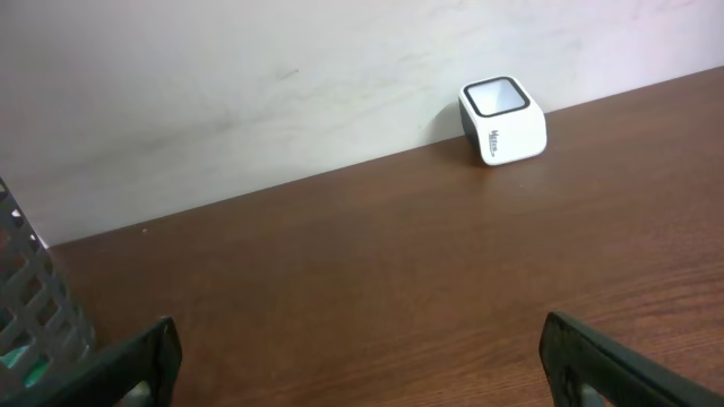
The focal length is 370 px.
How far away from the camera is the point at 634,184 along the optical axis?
40.0 cm

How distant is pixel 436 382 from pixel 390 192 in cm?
29.7

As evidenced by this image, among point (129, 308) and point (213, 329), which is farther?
point (129, 308)

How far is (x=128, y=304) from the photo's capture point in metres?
0.445

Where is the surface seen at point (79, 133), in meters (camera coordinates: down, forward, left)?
(-0.113, 0.578, 0.452)

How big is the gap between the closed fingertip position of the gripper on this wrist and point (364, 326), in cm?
24.3

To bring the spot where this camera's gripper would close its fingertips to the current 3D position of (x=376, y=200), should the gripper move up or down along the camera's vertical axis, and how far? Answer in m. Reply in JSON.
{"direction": "up", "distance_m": 0.039}

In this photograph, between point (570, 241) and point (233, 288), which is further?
point (233, 288)

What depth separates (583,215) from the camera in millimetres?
378

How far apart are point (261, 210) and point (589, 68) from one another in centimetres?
57.9

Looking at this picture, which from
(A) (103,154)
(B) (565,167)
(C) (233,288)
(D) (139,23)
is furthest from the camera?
(A) (103,154)

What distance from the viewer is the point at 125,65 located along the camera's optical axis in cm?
53.9

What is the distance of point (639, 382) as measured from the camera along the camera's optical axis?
0.062 meters

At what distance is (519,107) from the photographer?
495 millimetres

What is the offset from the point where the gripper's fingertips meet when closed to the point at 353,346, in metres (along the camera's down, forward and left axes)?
(0.086, 0.214, 0.008)

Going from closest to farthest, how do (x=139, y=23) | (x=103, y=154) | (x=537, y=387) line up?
(x=537, y=387) < (x=139, y=23) < (x=103, y=154)

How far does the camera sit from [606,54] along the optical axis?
1.932 ft

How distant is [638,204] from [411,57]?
14.35 inches

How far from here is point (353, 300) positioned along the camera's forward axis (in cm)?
35.7

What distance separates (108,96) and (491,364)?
631 millimetres

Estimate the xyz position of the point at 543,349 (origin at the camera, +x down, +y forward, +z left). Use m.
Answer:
(0.037, 0.092, -0.045)

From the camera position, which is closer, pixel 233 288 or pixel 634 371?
pixel 634 371

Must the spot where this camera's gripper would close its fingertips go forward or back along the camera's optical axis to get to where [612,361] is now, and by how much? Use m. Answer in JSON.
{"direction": "back", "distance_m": 0.027}

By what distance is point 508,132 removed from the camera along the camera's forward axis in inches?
19.18

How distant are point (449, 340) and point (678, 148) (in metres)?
0.387

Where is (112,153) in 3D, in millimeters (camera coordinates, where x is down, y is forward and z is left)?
(-85, 596, 412)

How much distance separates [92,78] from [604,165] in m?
0.722
